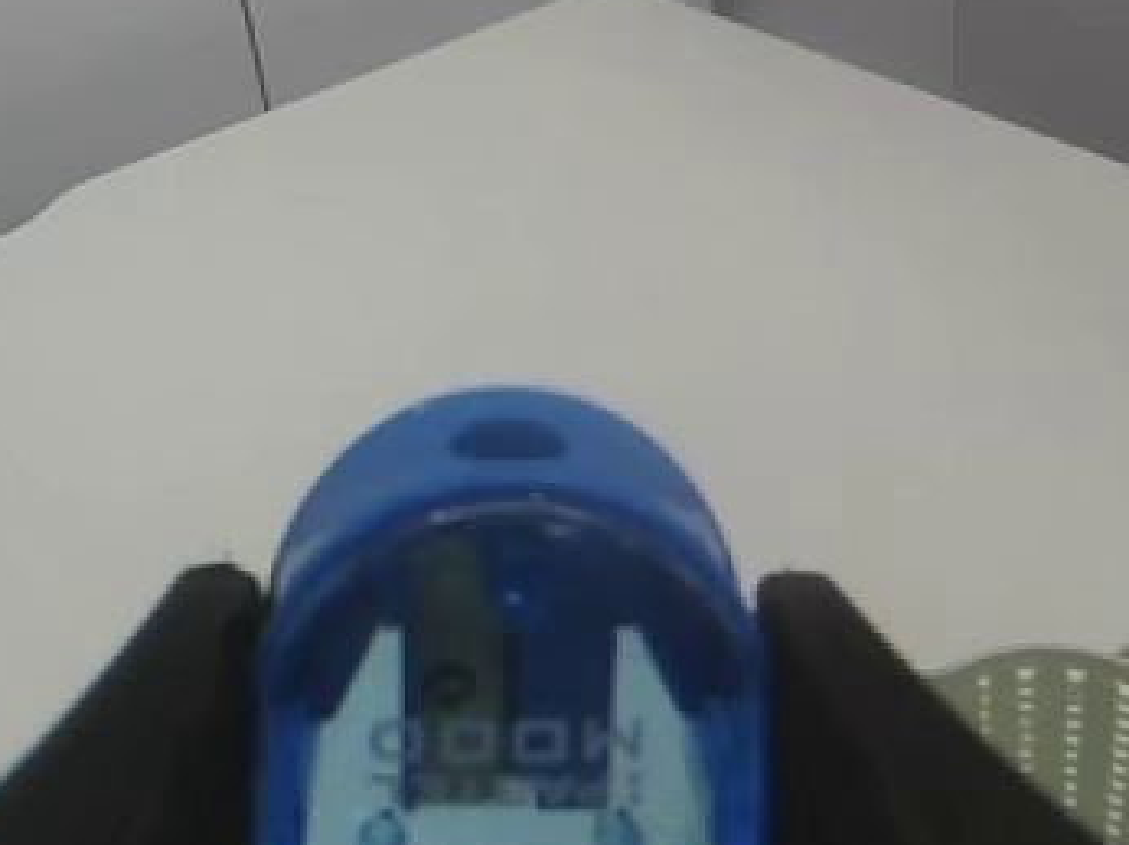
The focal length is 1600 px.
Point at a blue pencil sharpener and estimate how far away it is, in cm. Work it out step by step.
Location: (507, 765)
Endpoints: (259, 685), (765, 685)
Size in the image = 765 - 259 = 506 px
Physical size: about 3.4 cm
Depth = focal length * physical size / size in the image = 1600 * 3.4 / 506 = 10.8 cm
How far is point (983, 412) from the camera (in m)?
0.638
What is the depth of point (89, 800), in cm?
8.6
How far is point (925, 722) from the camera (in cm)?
9.4
